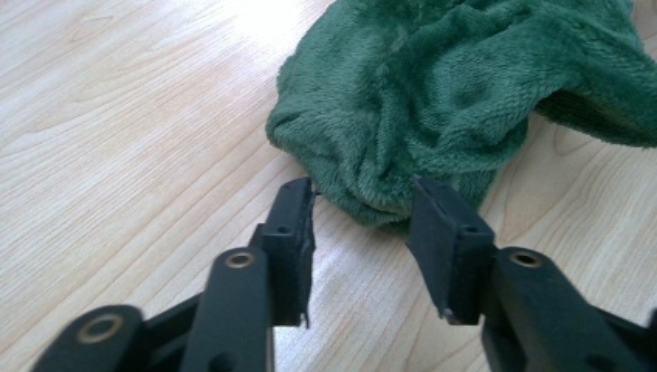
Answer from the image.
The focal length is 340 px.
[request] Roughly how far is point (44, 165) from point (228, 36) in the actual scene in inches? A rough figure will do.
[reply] About 5 inches
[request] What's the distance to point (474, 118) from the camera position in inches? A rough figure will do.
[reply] About 4 inches
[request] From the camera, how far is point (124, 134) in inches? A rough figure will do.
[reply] About 7 inches
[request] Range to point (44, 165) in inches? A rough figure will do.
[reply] About 7 inches
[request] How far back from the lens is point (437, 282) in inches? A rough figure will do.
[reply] About 3 inches
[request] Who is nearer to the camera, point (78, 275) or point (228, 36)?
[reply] Point (78, 275)
